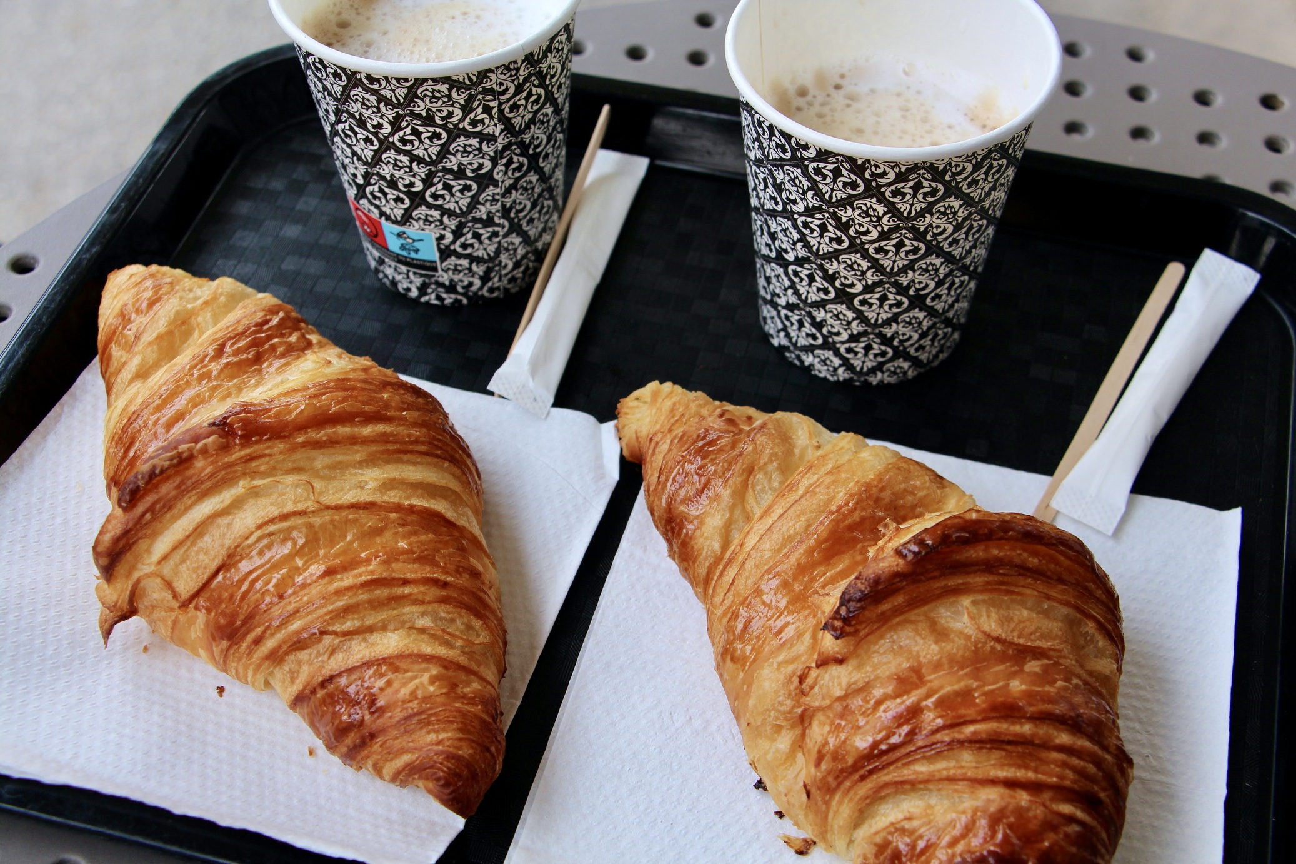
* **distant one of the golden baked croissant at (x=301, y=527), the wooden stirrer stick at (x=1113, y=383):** the wooden stirrer stick
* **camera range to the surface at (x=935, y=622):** 33 cm
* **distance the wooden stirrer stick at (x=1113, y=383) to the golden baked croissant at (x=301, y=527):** 22 cm
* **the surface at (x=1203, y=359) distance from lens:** 43 cm
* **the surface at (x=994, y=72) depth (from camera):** 40 cm
